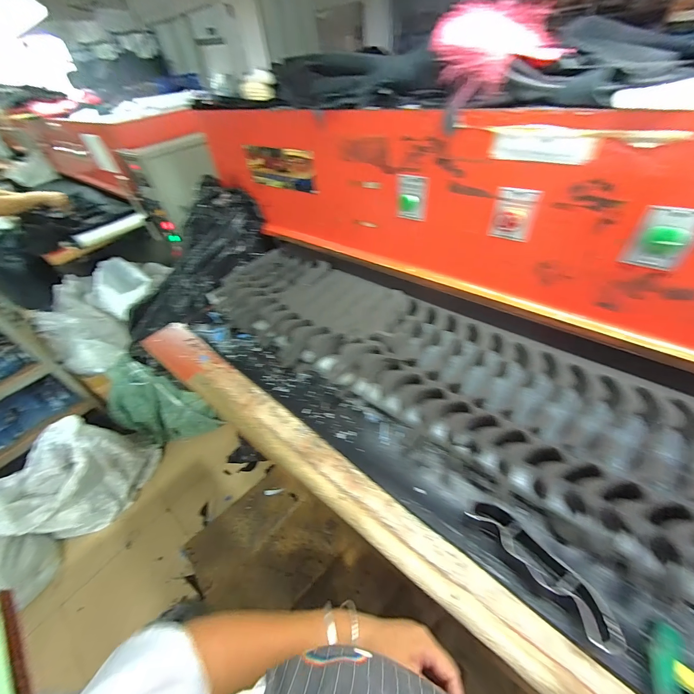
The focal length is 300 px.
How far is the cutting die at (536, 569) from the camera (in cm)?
43.9
